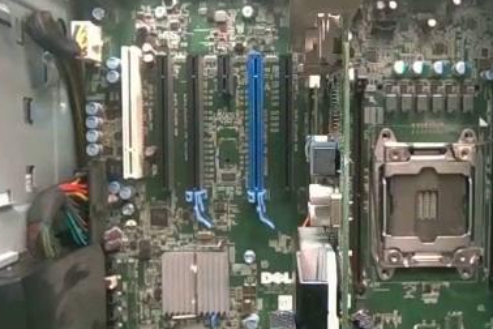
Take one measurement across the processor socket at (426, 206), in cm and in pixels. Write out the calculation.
Physical size ~ 8.4 cm
Edge pixels: (426, 144), (426, 268)
Size in the image = 268 - 144 = 124 px
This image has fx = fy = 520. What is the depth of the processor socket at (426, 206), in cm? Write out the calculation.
Distance from the camera = focal length * physical size / size in the image = 520 * 8.4 / 124 = 35.2 cm
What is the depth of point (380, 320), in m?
0.35
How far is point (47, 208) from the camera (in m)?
0.29
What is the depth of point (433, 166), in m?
0.34
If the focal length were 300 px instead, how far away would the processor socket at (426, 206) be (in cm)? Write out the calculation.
Distance from the camera = focal length * physical size / size in the image = 300 * 8.4 / 124 = 20.3 cm
